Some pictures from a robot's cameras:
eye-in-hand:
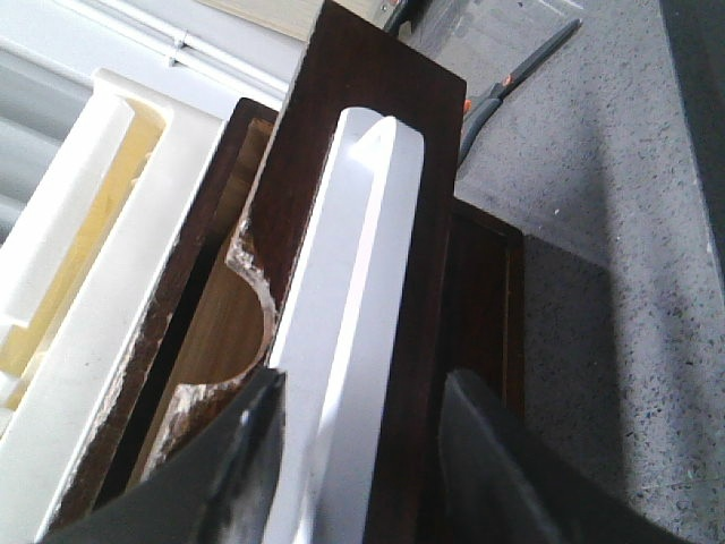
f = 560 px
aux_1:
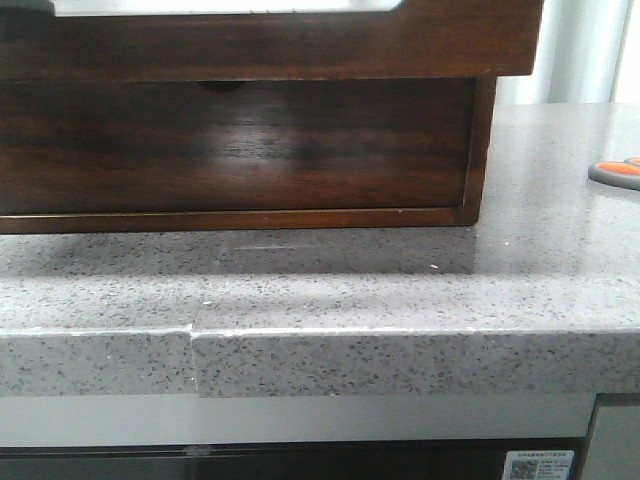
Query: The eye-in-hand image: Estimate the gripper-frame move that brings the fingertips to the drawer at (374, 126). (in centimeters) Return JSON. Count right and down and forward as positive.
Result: {"right_cm": 0.6, "down_cm": -4.3, "forward_cm": 10.4}
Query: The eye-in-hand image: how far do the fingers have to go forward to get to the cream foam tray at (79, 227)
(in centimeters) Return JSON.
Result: {"result_cm": 15.2}
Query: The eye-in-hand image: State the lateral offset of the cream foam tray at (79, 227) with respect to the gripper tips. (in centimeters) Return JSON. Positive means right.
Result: {"right_cm": -12.8}
